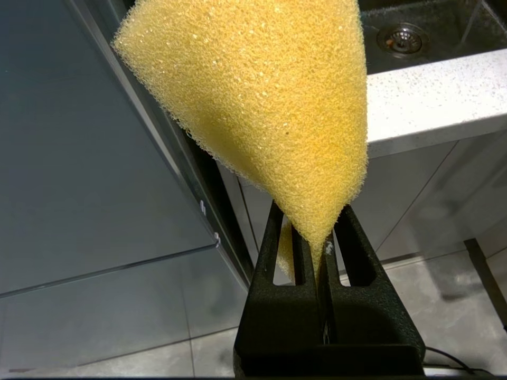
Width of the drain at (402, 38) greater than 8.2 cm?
yep

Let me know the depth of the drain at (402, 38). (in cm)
79.1 cm

